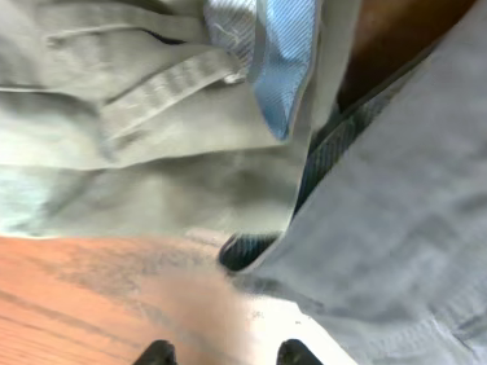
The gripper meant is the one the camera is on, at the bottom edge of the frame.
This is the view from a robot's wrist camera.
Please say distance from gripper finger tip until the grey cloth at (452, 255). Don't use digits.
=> Twelve centimetres
